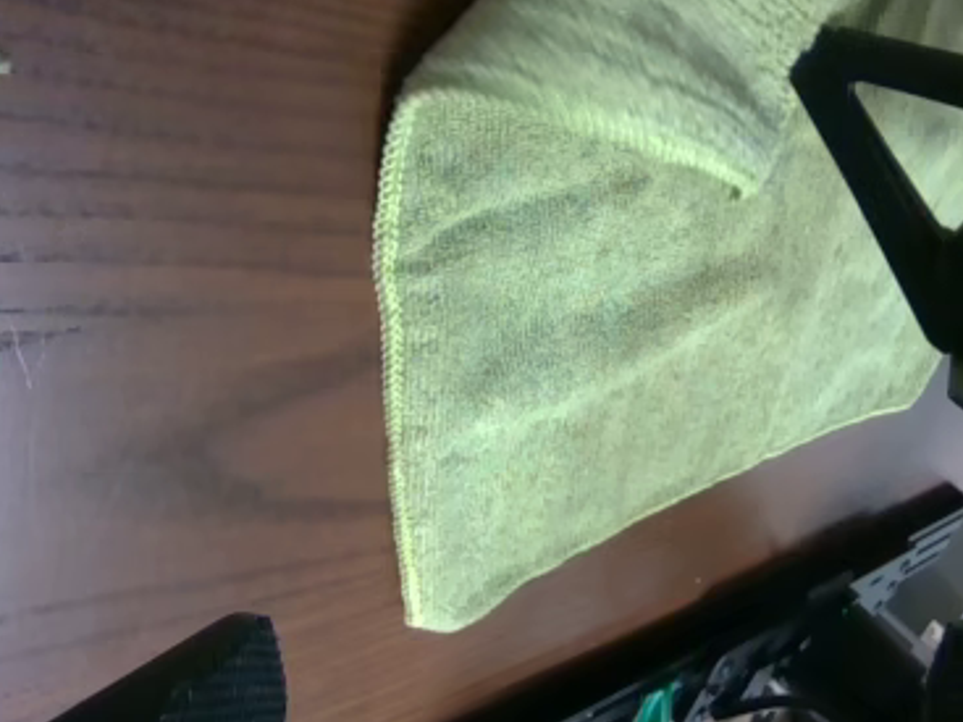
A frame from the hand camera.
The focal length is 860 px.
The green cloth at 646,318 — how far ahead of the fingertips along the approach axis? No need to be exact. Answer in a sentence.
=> The along-axis distance from the fingertips to the green cloth at 646,318 works out to 17 centimetres.
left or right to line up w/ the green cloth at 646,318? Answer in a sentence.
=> To reach the green cloth at 646,318, the hand has to go right.
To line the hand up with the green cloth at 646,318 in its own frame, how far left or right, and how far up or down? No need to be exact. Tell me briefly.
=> Shift 2 centimetres to the right and 3 centimetres down.
